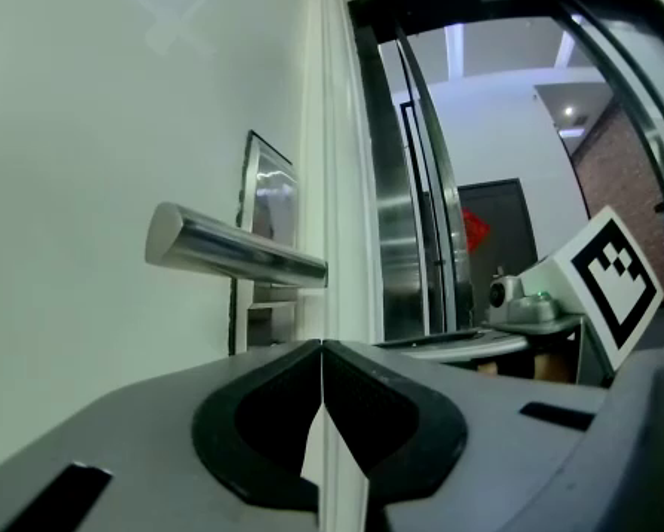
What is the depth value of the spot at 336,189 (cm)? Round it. 27
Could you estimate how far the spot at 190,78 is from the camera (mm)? 114
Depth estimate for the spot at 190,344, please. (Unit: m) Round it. 0.13
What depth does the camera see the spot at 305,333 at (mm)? 231
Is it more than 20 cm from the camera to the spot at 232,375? No
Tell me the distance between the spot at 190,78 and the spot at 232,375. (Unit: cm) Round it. 20
